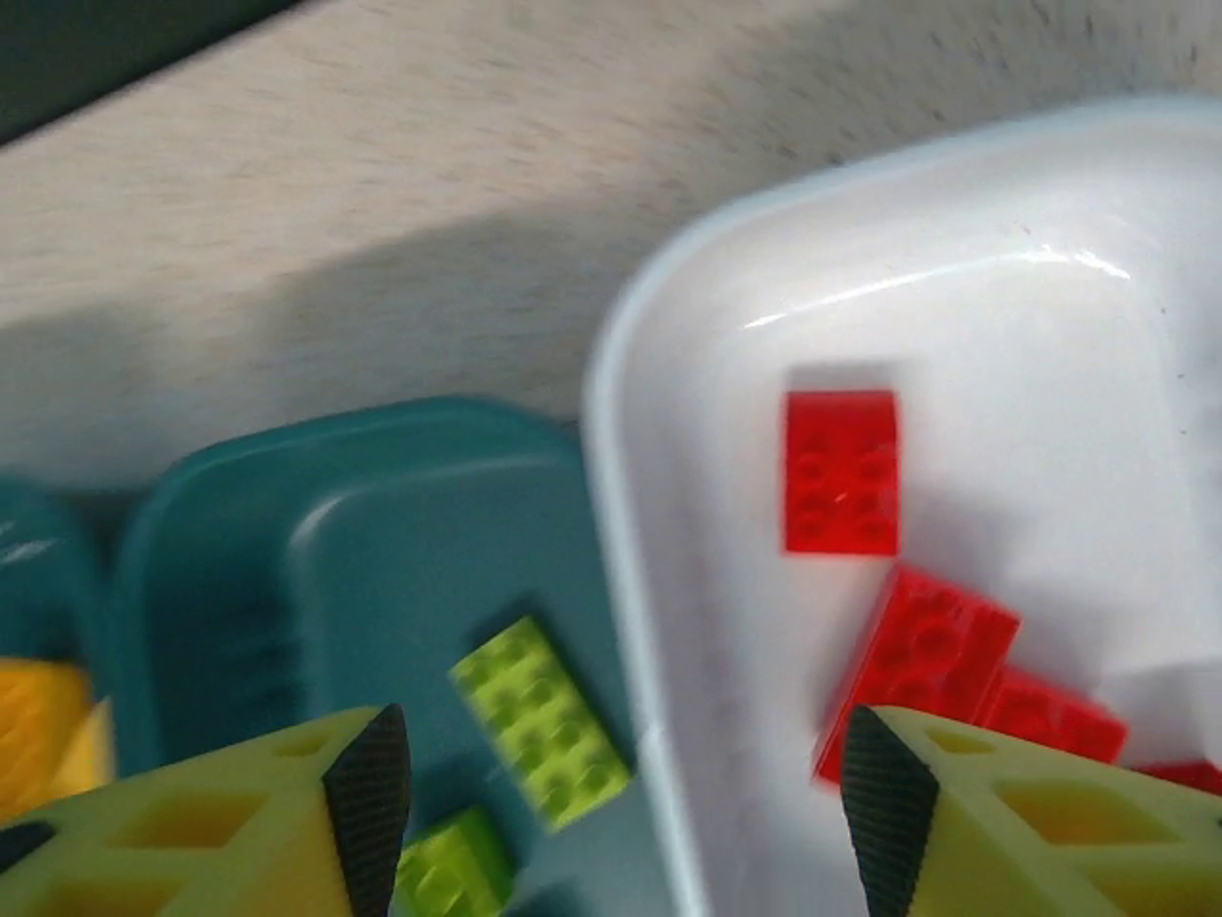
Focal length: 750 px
Query: Would nudging the camera leftward bring the white tray located at (x=1016, y=276) closer to the middle of the view?
Result: no
Query: If you stood in front of the camera looking at it, would the white tray located at (x=1016, y=276) be on your right?
Result: no
Query: Suppose the green-filled teal tray located at (x=312, y=572) and a cup placed at the exact middle of the image trade positions. Which way does the green-filled teal tray located at (x=312, y=572) travel, left or right?
Result: right
Query: To place a cup beside the red lego located at (x=842, y=434) on the side away from the green lego brick located at (x=548, y=736), should it go right or left of the red lego located at (x=842, y=434) in the image?
Result: right
Query: If a pan meant to centre the green-filled teal tray located at (x=312, y=572) went the right way but far too far, which edge of the view would the green-filled teal tray located at (x=312, y=572) drift toward, left or right?
Result: right
